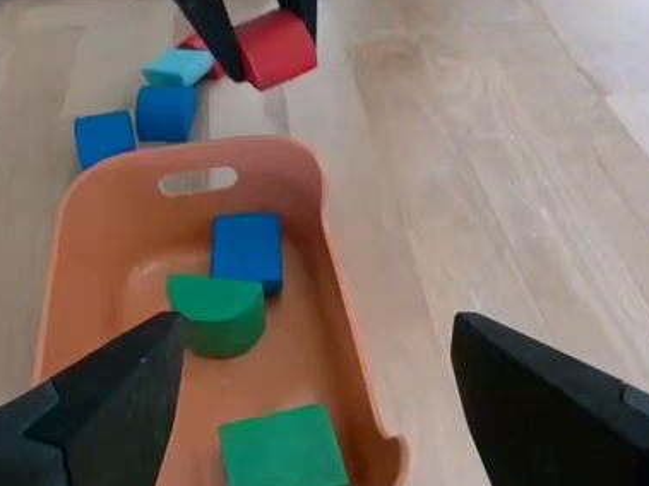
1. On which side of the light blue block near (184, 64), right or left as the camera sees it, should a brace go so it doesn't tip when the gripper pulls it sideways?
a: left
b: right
b
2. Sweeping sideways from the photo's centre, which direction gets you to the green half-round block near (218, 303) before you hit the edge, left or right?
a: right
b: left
b
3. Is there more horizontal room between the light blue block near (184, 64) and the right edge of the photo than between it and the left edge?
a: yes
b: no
a
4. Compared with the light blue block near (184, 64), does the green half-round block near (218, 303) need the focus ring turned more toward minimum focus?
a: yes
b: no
a
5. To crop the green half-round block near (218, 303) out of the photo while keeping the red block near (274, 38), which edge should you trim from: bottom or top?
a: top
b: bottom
b
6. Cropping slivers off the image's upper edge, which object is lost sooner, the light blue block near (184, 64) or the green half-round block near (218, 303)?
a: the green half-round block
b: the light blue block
b
